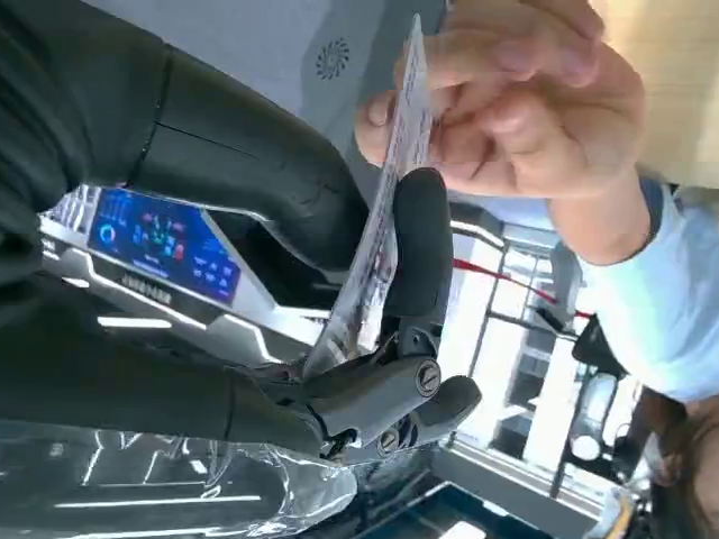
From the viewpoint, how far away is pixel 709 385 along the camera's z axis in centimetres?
61.2

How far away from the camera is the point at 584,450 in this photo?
158.3 centimetres

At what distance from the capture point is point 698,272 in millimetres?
542

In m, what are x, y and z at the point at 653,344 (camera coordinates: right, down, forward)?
(0.363, 0.093, 0.584)

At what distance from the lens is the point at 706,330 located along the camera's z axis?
567mm

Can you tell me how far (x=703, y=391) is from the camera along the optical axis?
0.619 metres

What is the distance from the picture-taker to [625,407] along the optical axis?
1.594 meters

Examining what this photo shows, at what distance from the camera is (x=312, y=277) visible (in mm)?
994

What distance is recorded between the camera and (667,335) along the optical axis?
0.571 m

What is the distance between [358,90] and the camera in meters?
1.048
